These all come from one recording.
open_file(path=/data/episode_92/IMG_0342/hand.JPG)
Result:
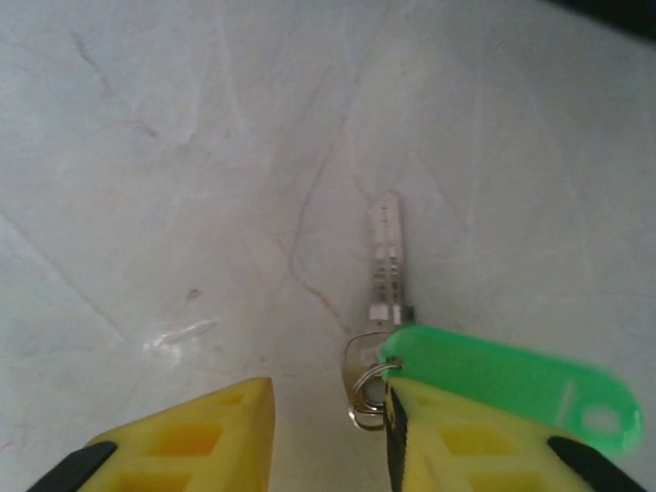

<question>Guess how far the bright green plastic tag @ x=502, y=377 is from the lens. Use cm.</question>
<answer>roughly 9.0 centimetres</answer>
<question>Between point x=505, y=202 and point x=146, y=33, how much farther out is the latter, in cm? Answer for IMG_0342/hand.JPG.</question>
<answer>roughly 2.5 centimetres</answer>
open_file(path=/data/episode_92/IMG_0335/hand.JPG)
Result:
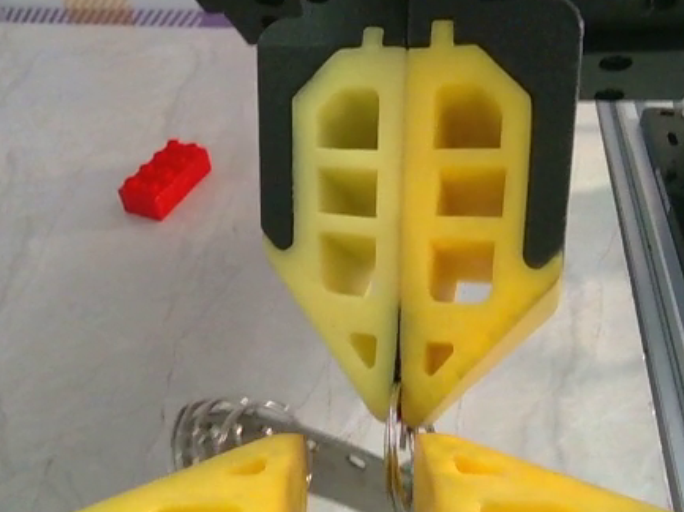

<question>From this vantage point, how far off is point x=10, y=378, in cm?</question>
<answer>roughly 33.3 centimetres</answer>
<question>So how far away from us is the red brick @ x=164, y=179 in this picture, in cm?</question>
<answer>roughly 42.0 centimetres</answer>
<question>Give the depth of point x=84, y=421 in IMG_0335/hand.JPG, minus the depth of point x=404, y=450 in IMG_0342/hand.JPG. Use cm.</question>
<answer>23.9 centimetres</answer>
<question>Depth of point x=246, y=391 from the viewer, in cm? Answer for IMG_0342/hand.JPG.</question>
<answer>roughly 8.2 centimetres</answer>
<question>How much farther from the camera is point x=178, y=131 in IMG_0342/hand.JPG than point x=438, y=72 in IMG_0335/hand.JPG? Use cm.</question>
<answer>2.3 centimetres</answer>
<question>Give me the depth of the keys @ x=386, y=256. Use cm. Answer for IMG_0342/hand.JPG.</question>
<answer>roughly 10.1 centimetres</answer>
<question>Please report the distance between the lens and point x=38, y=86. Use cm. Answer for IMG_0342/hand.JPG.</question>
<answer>roughly 12.7 centimetres</answer>
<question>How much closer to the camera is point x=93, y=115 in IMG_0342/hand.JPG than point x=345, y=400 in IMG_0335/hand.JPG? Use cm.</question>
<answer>18.8 centimetres</answer>
